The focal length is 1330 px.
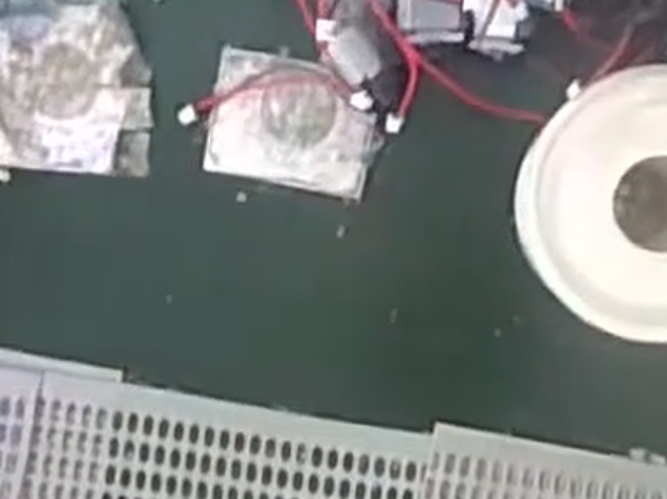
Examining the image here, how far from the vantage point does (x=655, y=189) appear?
0.36 m

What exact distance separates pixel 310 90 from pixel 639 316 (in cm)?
12.1

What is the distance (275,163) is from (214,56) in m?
0.04

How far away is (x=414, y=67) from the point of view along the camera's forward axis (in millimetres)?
351

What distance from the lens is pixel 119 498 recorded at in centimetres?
38.8

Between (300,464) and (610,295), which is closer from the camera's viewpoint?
(610,295)

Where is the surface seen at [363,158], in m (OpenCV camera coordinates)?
(0.009, -0.026, 0.377)

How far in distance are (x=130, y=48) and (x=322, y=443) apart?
12.6cm

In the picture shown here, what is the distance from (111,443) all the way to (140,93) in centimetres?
10.1

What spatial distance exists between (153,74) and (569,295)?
0.471 ft

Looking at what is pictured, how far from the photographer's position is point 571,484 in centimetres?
37.2

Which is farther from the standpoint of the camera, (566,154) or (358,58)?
(358,58)

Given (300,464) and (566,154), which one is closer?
(566,154)

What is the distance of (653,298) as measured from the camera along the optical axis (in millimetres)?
308

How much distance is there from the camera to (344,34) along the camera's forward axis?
14.15 inches

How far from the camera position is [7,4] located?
0.39 metres

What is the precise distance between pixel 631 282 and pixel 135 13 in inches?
6.50

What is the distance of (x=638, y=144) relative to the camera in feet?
1.01

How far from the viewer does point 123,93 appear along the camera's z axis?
38.2 cm

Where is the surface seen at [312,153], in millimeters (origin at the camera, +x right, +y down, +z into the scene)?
(-6, -27, 377)

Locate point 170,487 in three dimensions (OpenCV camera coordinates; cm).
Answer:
(-4.7, 6.9, 38.9)
